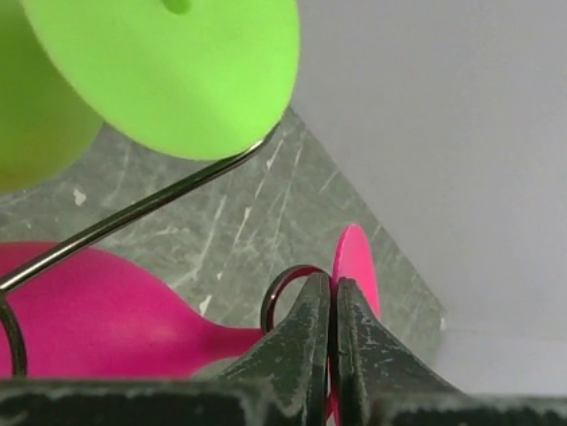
1. Distance of the surface at <429, 200> from the lens in m?
0.759 m
2. From where the camera stands, is the surface at <397, 59> or the surface at <230, 14> closer?
the surface at <230, 14>
3. What's the z-distance of the surface at <440, 69> from the camera in m?
0.544 m
4. How far does the surface at <336, 104> lie from the point of view of this shot in m?
0.663 m
5. Tell me the distance from the viewpoint to the surface at <521, 184>. [m]
0.643 m
6. What depth would a depth sensor at the camera report for the surface at <210, 7> in m?
0.125 m
7. Tell me how far it is between the surface at <521, 184> and the surface at <230, 14>. [m]
0.604 m
8. Based on this photo, what's the distance between the surface at <336, 104> and the surface at <210, 7> in m?
0.552 m
